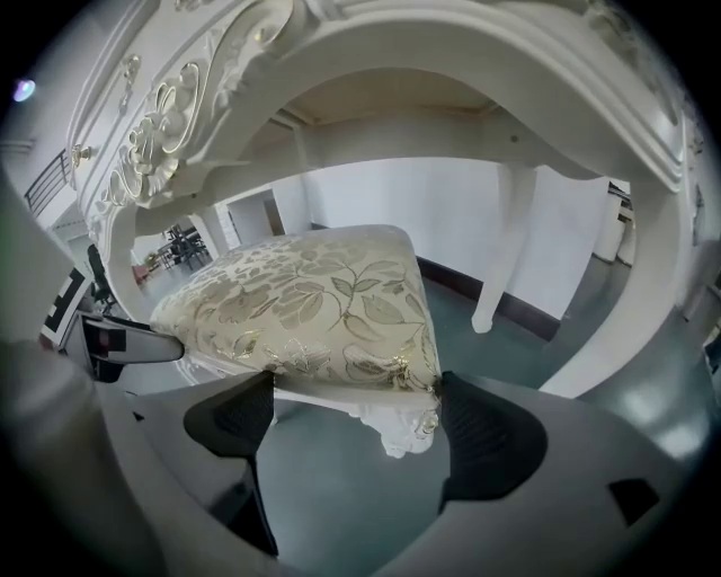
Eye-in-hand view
Quick one: pixel [223, 246] or pixel [337, 201], which is farther out from the camera?
A. pixel [337, 201]
B. pixel [223, 246]
Answer: A
Say whether pixel [481, 255] is located less than 5 feet from the camera that shot this.
A. No
B. Yes
Answer: B
How much distance separates the camera from pixel [314, 216]?
A. 6.3 feet
B. 3.1 feet
Answer: A
What's the camera's distance to pixel [281, 195]?
A. 4.6 feet
B. 8.2 feet
Answer: A
pixel [237, 201] further than 3 feet from cam
A. Yes
B. No
Answer: A
